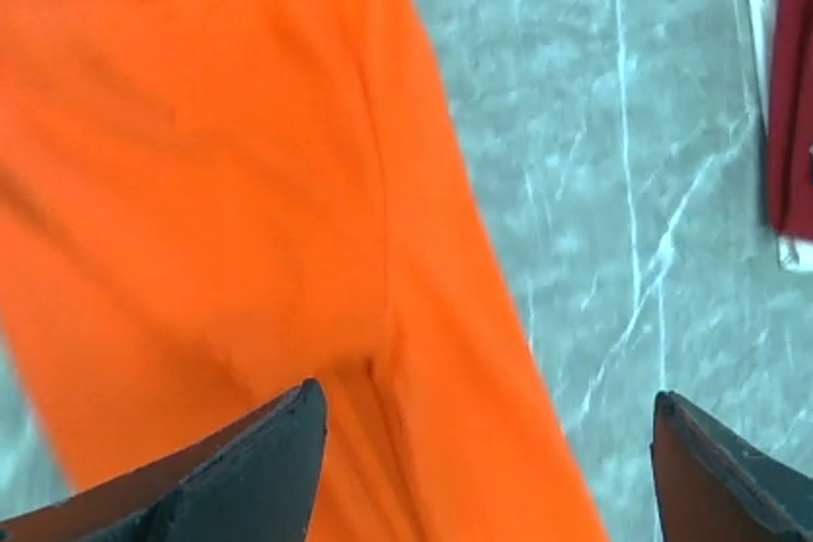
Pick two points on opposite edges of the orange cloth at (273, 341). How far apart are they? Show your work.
Real span ≈ 21.8 cm
Opposite edges: (40, 423), (497, 264)
Span in the image = √((497 - 40)² + (423 - 264)²) = 484 px
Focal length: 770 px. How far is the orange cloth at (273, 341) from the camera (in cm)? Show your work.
Depth = focal length · real span / span in the image = 770 · 21.8 / 484 = 34.7 cm
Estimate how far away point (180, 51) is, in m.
0.325
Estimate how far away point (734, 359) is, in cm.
50.8
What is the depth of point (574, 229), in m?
0.444
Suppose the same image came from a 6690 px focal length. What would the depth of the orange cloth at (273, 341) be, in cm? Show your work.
Depth = focal length · real span / span in the image = 6690 · 21.8 / 484 = 301.3 cm
